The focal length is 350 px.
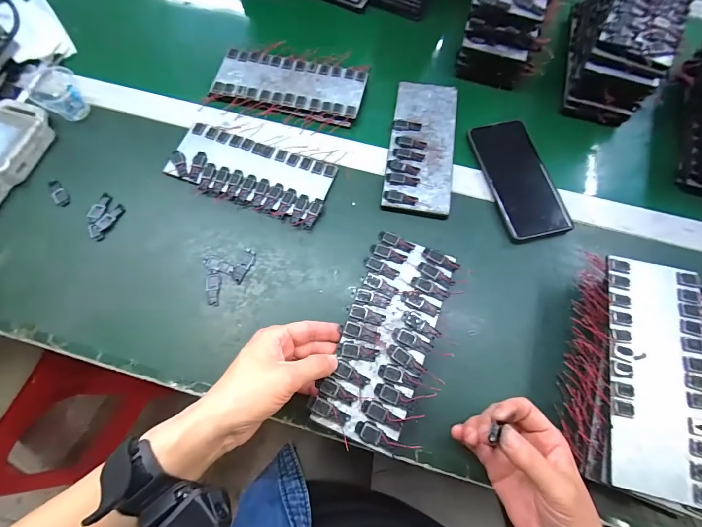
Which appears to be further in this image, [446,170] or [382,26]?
[382,26]

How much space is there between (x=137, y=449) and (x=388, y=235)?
28.4 centimetres

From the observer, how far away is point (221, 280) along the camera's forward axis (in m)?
0.395

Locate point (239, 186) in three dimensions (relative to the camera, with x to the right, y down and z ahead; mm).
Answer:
(-135, -93, 429)

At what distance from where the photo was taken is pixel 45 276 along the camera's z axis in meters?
0.398

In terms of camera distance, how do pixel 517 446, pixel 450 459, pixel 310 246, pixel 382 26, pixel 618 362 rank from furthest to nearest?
pixel 382 26 > pixel 310 246 > pixel 450 459 > pixel 618 362 > pixel 517 446

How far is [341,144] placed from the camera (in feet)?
1.525

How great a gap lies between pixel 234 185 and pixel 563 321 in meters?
0.400

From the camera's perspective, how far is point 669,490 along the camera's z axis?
0.279 m

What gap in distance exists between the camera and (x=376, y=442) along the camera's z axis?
310 millimetres

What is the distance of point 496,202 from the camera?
427 millimetres

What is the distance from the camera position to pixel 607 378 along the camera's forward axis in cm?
30.8

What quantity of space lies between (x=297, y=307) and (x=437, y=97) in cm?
33.6

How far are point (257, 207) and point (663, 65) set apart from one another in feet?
1.563

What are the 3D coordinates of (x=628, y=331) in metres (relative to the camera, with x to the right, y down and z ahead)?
(0.251, 0.062, 0.320)

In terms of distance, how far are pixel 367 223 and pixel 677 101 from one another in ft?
1.478

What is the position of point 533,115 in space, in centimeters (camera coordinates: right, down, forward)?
(27.4, -22.2, 53.4)

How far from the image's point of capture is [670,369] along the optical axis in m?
0.309

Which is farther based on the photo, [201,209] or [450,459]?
[201,209]

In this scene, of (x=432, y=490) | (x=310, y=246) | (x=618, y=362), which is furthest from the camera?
(x=432, y=490)

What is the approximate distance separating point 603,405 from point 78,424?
1240mm

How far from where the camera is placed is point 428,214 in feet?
1.376

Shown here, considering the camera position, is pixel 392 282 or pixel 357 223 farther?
pixel 357 223
